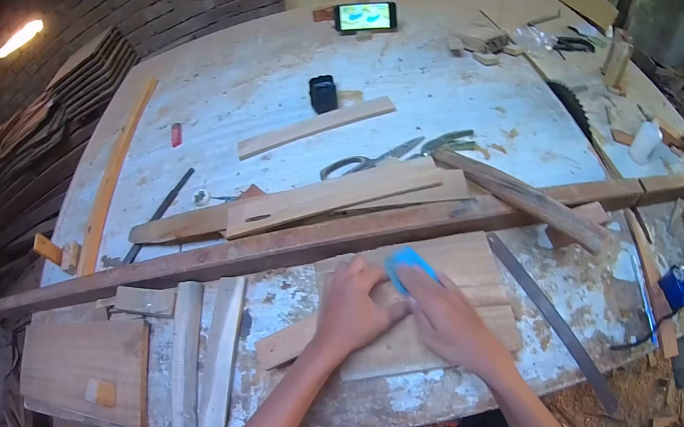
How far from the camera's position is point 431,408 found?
0.332 m

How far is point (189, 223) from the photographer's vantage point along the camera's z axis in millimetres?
505

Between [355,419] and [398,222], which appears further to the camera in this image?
[398,222]

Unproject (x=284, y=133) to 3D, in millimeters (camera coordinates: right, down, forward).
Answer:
(-110, -154, 626)

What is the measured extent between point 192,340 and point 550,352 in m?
0.486

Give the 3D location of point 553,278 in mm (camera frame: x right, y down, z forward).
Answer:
(291, 82, 391)

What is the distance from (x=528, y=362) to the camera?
33.6cm

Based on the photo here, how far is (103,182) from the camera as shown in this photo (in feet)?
2.099

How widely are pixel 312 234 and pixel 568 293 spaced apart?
359 mm

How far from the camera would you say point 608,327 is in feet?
1.098

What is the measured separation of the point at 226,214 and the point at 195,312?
0.153 metres

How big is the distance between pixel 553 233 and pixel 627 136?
0.372m

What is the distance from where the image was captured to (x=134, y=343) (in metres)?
0.430

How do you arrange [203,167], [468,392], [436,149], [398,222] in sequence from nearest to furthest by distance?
[468,392]
[398,222]
[436,149]
[203,167]

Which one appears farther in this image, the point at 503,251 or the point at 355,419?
the point at 503,251

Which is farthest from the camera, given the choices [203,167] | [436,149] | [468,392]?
[203,167]

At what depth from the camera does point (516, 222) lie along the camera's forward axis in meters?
0.462

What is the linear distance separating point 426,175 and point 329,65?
459mm

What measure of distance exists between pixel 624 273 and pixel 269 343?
1.708 ft

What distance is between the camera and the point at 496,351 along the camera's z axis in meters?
0.299

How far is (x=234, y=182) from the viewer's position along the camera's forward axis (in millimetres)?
586

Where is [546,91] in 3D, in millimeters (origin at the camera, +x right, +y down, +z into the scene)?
(447, -292, 619)

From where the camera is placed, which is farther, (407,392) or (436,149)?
(436,149)
